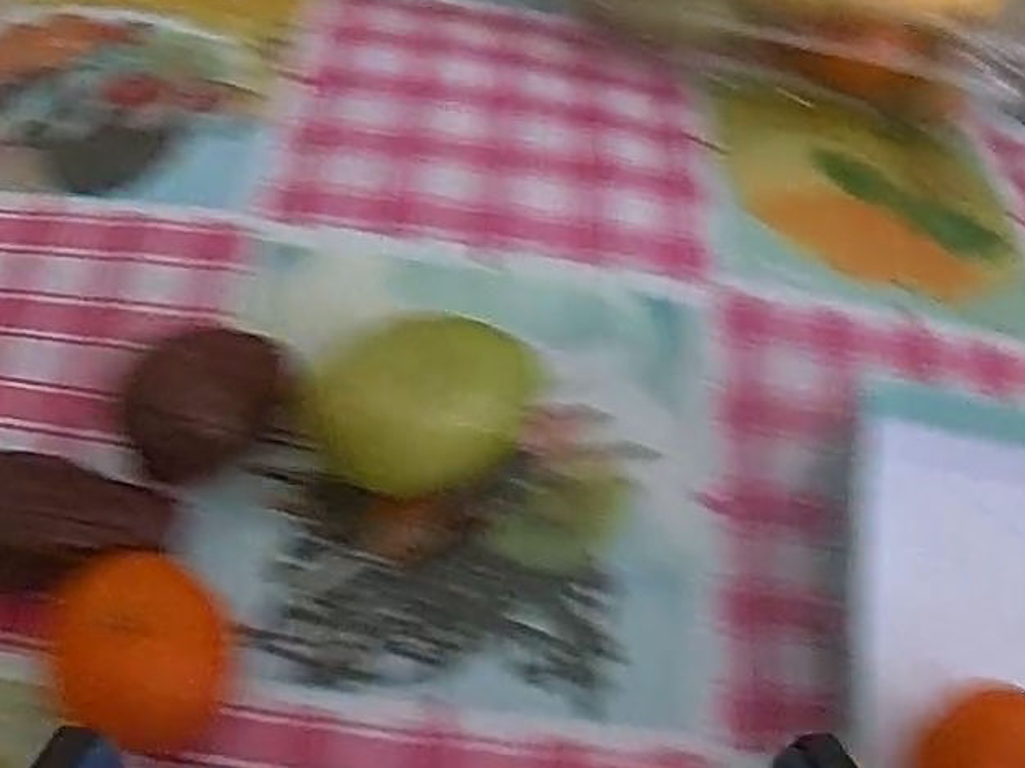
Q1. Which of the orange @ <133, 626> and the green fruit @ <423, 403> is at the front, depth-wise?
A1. the orange

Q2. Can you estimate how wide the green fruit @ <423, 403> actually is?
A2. 47 mm

